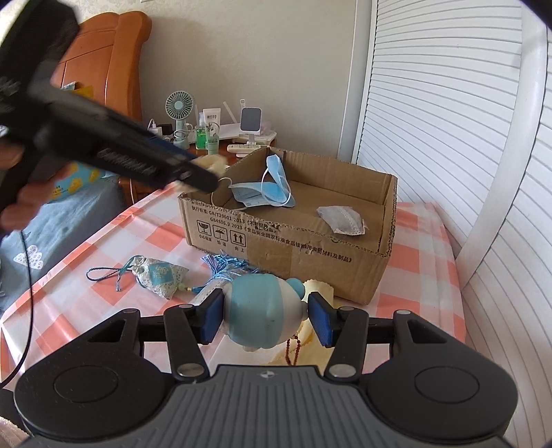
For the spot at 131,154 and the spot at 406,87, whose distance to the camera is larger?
spot at 406,87
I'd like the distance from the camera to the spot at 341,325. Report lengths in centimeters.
9.5
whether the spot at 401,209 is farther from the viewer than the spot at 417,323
Yes
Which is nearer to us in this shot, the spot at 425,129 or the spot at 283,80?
spot at 425,129
